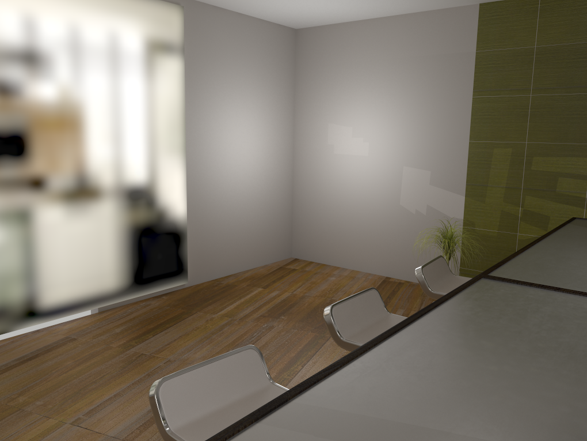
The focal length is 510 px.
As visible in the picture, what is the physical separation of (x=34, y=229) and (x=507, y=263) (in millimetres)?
3421

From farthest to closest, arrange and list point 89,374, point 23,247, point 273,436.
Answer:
point 23,247
point 89,374
point 273,436

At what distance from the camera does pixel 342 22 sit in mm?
5597

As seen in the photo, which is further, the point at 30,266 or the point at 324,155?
the point at 324,155

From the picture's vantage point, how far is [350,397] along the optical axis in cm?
78

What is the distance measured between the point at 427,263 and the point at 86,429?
6.54 feet

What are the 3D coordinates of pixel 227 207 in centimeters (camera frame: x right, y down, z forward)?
(-71, -14, 544)

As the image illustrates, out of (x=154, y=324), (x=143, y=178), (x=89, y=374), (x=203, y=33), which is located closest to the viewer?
(x=89, y=374)

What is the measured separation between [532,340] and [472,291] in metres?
0.32

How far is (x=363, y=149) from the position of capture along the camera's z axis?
564 centimetres

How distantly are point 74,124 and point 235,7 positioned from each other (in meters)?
2.05

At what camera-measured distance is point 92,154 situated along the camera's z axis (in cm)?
413

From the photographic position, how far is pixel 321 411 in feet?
2.42

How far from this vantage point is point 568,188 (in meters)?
4.44

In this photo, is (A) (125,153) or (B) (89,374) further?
(A) (125,153)

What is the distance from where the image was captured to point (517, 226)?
4.74 meters

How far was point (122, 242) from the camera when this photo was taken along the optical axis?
4447 mm

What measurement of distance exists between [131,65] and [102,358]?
240 centimetres

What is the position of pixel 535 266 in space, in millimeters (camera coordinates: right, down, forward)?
(767, 144, 1618)

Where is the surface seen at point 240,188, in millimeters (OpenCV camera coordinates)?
(-581, -345, 5568)

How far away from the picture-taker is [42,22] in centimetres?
370

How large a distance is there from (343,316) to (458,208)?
3.35 m
